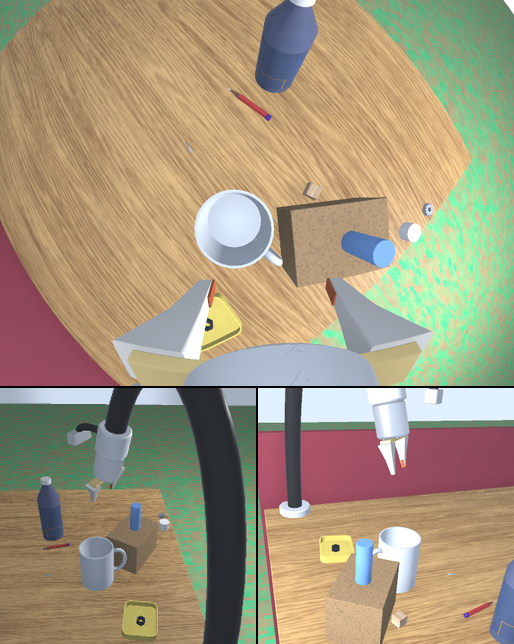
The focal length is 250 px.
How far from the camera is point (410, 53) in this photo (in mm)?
1126

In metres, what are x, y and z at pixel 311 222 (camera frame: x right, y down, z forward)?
(0.066, 0.035, 0.290)

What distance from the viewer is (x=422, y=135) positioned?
16.40 inches

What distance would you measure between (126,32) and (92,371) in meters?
0.669

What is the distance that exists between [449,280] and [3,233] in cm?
193.2

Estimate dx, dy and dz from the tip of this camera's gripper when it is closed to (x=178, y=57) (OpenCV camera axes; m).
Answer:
(-0.145, -0.285, 0.258)

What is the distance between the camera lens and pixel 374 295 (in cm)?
106.2

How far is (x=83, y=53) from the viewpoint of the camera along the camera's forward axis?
1.174 feet

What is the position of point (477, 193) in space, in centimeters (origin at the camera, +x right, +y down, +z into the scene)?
(142.5, 0.8, 115.1)

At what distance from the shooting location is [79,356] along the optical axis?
31.8cm

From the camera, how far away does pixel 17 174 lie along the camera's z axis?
0.339 metres

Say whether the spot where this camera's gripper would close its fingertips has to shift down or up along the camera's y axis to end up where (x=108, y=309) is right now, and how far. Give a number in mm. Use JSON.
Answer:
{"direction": "down", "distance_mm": 161}

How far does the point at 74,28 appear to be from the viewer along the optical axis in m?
0.355

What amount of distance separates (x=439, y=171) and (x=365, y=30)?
0.333 meters

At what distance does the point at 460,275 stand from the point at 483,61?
5.625 feet

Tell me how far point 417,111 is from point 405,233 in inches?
9.91

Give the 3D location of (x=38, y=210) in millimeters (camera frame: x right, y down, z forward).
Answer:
(-421, 33, 344)

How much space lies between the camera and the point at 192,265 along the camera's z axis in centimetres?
37.1

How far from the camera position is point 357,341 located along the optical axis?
7.5cm

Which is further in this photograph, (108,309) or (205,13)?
(205,13)

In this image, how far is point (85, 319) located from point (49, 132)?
0.364 m

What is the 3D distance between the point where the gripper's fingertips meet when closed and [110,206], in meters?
0.348
